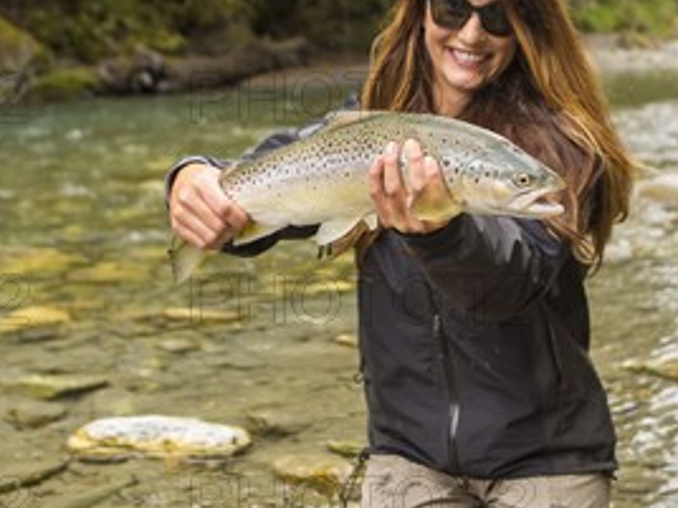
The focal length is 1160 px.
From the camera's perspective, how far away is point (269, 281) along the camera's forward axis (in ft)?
28.6

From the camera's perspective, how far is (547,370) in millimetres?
3224

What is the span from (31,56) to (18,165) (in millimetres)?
9869

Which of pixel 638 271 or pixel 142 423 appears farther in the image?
pixel 638 271

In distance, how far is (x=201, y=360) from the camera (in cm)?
678

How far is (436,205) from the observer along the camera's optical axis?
262 cm

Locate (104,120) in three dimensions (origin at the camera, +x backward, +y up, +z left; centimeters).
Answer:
(-1949, 224, 386)

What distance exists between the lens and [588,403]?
3.31m

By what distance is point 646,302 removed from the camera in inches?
307

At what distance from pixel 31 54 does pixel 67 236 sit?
47.1 ft

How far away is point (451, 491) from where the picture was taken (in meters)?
3.29

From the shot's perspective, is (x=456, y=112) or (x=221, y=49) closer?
(x=456, y=112)

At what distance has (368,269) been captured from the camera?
347 centimetres

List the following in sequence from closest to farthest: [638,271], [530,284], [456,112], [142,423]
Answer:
[530,284] < [456,112] < [142,423] < [638,271]

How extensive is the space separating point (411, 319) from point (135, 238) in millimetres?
7243

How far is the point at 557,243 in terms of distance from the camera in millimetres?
3083

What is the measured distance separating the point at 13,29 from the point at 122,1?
145 inches

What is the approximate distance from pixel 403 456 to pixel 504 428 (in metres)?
0.33

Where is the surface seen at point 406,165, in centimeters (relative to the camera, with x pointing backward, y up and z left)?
(-257, 20, -15)

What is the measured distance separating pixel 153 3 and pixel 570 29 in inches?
1017

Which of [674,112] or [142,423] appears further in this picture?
[674,112]

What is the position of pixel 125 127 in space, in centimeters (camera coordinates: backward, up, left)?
(-1844, 200, 334)

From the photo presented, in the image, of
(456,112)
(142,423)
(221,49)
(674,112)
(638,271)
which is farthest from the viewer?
(221,49)
